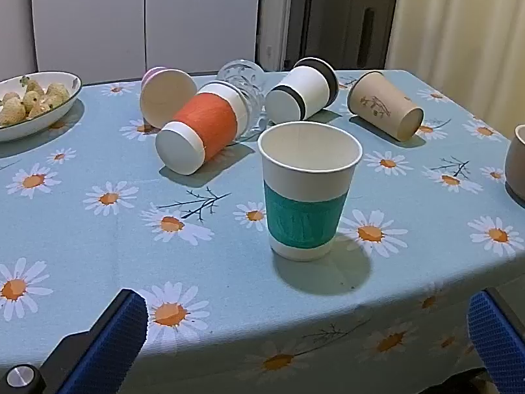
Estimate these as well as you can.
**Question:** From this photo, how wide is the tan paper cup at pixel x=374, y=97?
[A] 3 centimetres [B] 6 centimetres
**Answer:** [B]

